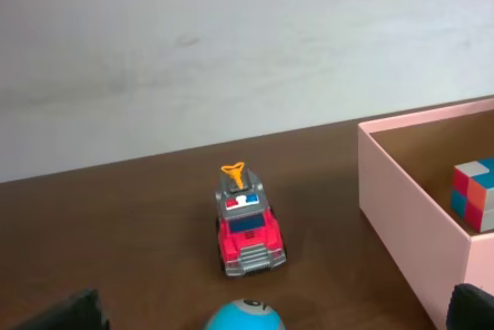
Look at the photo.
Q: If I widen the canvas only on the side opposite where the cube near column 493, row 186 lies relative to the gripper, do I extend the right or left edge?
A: left
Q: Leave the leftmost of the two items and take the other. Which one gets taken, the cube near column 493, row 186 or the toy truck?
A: the cube
